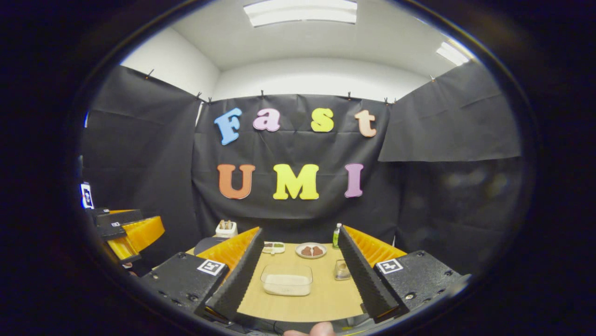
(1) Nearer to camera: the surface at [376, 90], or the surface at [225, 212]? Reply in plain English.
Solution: It's the surface at [225, 212].
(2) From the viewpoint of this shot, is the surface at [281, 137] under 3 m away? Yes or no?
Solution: Yes.
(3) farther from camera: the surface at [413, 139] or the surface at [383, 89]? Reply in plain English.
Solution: Farther: the surface at [383, 89]
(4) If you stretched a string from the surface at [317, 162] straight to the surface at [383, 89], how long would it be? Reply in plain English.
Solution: Close to 1.49 m.
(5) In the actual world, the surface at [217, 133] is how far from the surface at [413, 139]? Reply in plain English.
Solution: Roughly 1.60 m.
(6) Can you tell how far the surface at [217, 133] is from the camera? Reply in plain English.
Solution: It's 1.10 m away.
